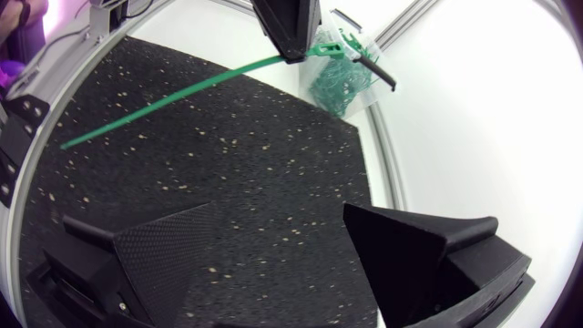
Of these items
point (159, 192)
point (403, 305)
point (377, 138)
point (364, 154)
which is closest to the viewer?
point (403, 305)

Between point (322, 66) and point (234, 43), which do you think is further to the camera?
point (234, 43)

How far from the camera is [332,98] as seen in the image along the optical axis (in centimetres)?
44.6

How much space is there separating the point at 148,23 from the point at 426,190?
77.2 cm

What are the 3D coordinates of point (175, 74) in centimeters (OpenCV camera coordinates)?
(-18.6, -13.7, 30.4)

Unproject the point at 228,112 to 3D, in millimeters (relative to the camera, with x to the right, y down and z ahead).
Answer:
(-89, -67, 326)

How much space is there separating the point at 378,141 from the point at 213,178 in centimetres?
46.0

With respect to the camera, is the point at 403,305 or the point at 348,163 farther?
the point at 348,163

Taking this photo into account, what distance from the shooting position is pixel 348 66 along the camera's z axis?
359mm

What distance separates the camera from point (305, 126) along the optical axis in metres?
0.405

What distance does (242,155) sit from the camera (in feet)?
0.993

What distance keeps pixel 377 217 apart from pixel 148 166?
25.7 centimetres

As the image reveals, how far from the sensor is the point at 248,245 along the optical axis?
0.243 m

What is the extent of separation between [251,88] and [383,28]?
0.594 m

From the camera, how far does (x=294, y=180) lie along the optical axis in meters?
0.328

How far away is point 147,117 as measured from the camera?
0.247m

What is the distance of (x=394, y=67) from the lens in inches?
23.23
